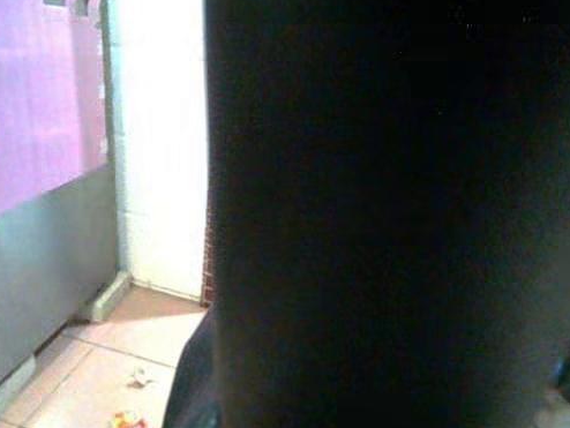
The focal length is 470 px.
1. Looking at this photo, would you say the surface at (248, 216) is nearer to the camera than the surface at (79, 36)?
Yes.
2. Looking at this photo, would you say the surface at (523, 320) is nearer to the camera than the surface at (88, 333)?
Yes.
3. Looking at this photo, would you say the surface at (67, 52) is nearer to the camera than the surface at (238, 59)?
No.
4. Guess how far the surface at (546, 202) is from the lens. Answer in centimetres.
6.2 centimetres.
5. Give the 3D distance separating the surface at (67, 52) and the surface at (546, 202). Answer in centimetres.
109.6 centimetres.
